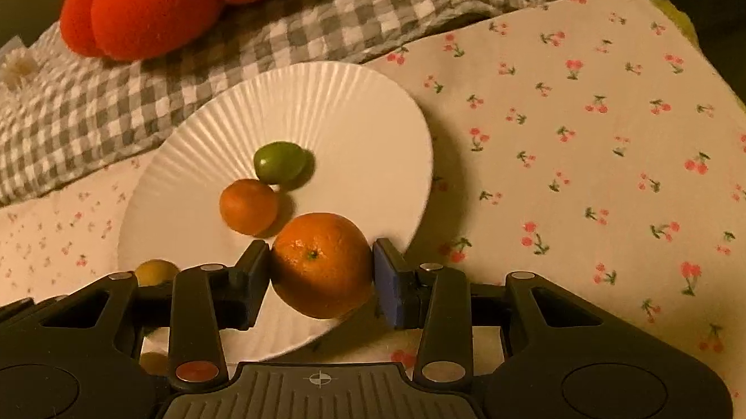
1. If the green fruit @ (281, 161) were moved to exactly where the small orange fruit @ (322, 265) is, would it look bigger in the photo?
yes
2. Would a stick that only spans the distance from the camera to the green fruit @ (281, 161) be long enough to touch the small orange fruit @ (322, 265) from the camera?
yes
